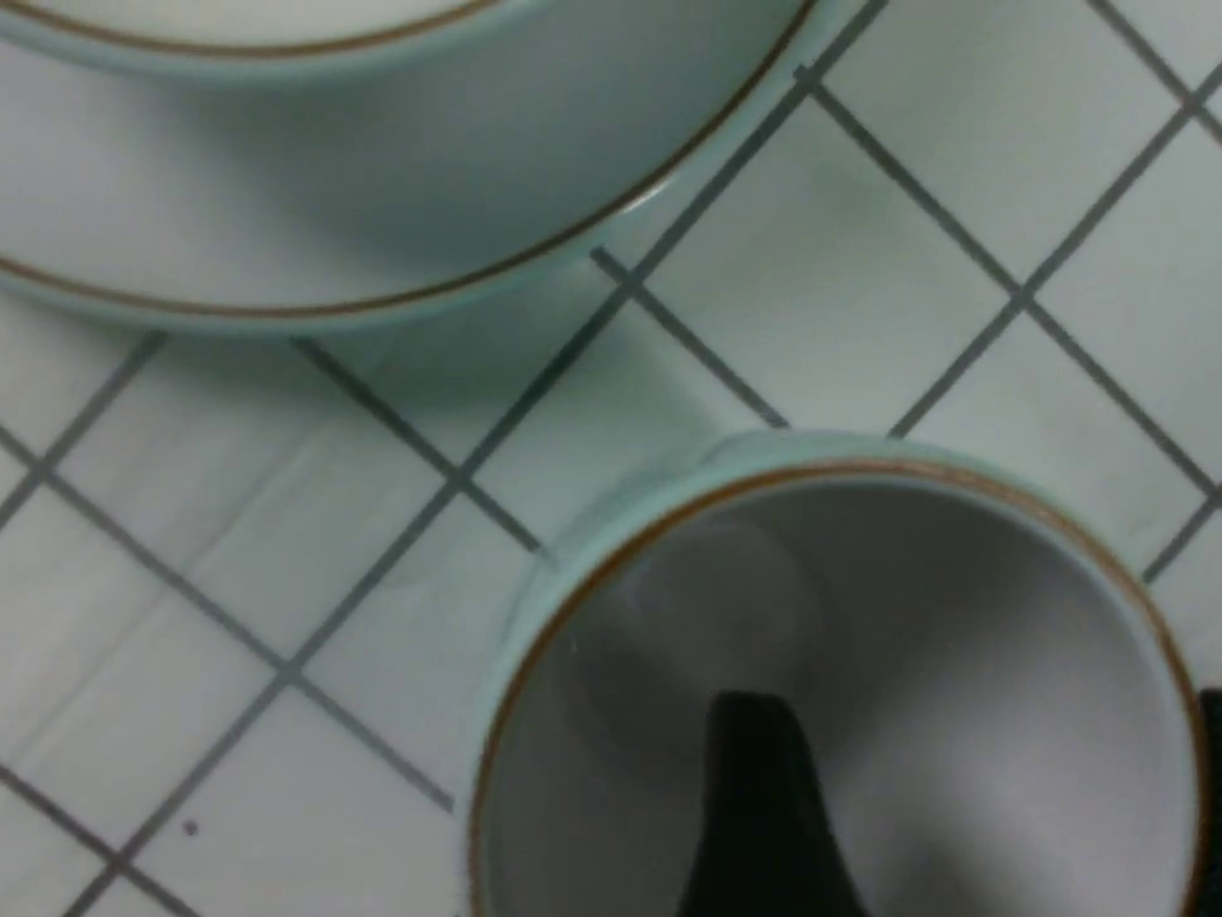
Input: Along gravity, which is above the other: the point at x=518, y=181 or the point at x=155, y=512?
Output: The point at x=518, y=181.
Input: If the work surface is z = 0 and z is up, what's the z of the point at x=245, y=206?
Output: 17mm.
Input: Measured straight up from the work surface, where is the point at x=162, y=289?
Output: 19mm.
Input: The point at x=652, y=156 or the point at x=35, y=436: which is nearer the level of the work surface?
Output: The point at x=35, y=436.
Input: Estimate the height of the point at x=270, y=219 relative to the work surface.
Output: 18mm.
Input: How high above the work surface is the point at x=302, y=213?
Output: 18mm.
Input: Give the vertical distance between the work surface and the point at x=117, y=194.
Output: 15mm.
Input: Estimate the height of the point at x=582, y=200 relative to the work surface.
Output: 21mm.
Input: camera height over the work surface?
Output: 180mm.
